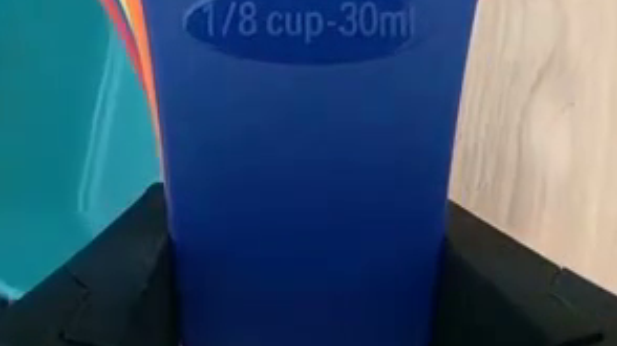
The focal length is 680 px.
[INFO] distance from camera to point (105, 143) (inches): 12
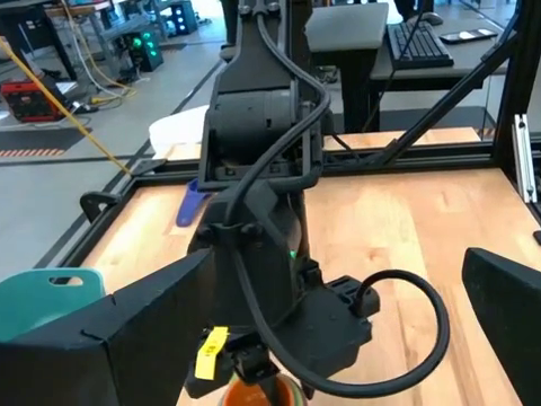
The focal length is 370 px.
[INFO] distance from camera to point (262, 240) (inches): 8
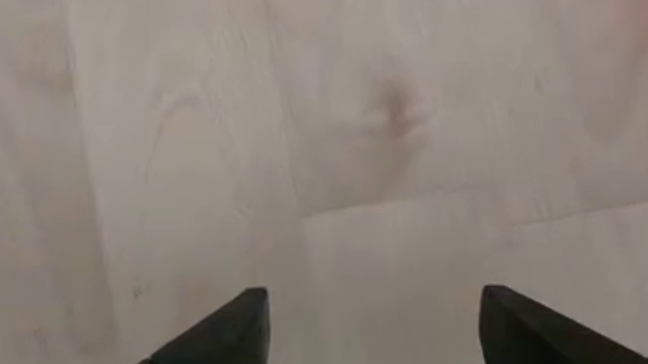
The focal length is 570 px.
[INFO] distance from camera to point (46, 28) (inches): 5
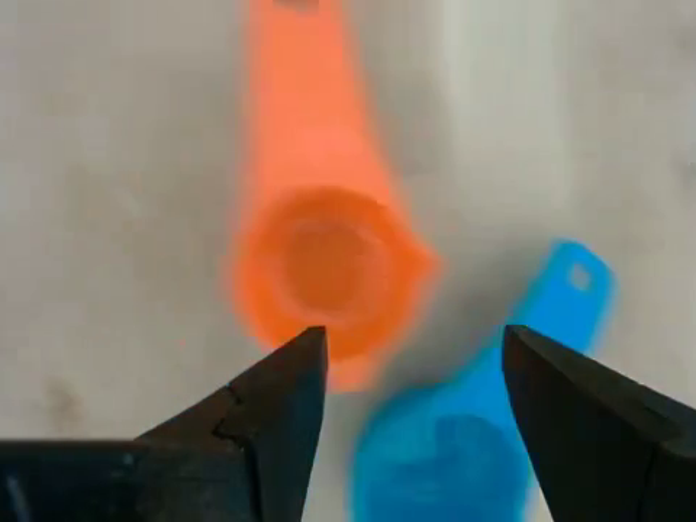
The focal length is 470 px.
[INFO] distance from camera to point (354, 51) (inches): 7
